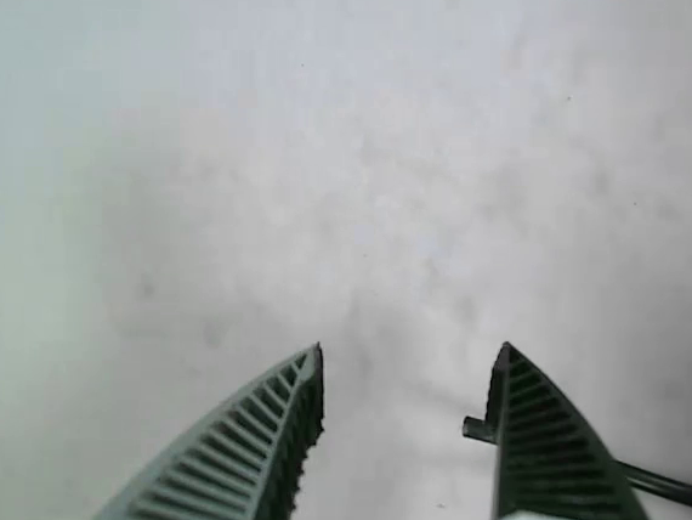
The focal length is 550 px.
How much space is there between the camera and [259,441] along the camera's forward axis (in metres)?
0.094

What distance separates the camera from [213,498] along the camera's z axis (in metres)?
0.082

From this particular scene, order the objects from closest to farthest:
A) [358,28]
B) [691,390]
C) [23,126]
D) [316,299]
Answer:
[691,390], [316,299], [358,28], [23,126]

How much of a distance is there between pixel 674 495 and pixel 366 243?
107 millimetres

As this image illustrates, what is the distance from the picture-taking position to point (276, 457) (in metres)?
0.092

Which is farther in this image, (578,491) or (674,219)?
(674,219)

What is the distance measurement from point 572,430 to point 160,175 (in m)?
0.162

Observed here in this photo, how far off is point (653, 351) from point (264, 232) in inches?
4.81

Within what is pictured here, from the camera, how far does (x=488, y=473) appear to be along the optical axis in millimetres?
150

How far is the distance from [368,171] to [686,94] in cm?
9.9

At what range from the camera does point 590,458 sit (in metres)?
0.091

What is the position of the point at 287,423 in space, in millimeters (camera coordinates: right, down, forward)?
(-11, 30, 99)

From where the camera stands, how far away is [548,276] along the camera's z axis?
16.0 centimetres

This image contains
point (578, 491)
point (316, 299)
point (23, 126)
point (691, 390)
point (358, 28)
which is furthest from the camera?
point (23, 126)

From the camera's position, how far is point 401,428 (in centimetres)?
15.9

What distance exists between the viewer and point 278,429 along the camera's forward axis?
9.8cm

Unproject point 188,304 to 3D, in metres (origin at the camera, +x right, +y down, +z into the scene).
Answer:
(-0.053, 0.015, 0.185)

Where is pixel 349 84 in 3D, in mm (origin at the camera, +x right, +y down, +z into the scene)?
(1, -61, 193)

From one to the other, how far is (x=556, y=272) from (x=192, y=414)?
0.394 ft

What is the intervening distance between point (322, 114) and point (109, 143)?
8.4 centimetres

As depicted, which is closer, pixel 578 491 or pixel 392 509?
pixel 578 491

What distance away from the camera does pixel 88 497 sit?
176 millimetres

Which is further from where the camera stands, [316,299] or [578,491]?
[316,299]
